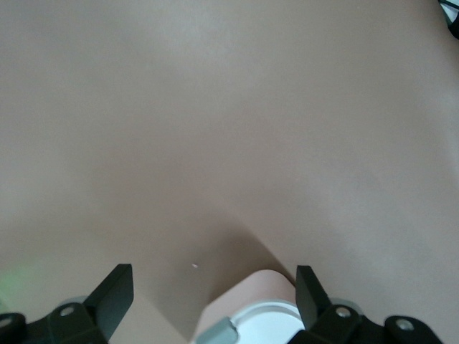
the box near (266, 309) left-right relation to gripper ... right
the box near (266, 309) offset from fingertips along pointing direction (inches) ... 7.8
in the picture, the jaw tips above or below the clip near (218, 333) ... above
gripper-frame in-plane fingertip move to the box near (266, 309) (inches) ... right 2.2 and down 5.5
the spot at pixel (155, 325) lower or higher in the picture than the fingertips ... lower
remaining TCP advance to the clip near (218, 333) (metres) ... 0.202
